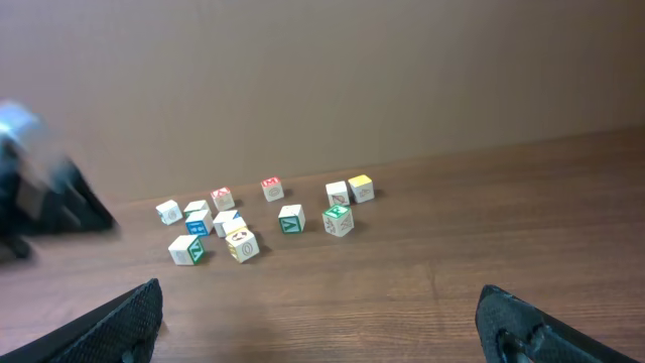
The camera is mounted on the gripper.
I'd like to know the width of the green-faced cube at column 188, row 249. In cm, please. Maybe 4.2 centimeters.
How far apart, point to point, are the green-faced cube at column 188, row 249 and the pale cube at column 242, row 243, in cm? approx 7.9 centimeters
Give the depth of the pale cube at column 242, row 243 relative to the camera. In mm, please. It's about 419 millimeters away.
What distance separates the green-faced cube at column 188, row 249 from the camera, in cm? It's roughly 43.7 centimeters from the lens.
